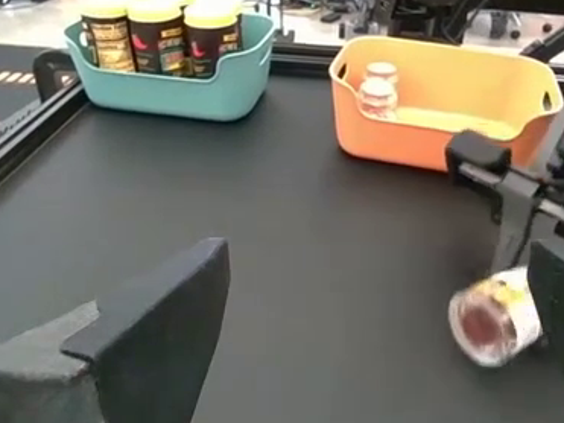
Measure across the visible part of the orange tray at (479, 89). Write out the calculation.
True size ~ 18.7 cm
Edges: (333, 94), (551, 119)
Apparent size = sqrt((551 - 333)**2 + (119 - 94)**2) = 219 px
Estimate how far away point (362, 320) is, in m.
0.317
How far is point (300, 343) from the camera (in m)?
0.299
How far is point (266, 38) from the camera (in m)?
0.513
